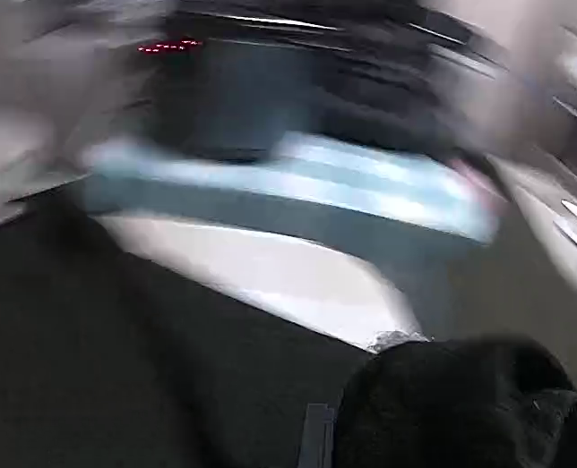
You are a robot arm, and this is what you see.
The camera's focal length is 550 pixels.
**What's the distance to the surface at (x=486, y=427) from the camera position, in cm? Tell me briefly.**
8.2 cm from the camera.

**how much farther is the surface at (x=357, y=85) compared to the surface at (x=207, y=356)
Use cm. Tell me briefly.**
About 87.9 cm.

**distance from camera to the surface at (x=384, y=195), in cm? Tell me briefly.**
Estimated at 90.7 cm.

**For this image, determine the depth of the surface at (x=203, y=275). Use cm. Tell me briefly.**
39.1 cm, roughly.

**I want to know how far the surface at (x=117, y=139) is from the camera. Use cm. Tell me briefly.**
85.7 cm, roughly.

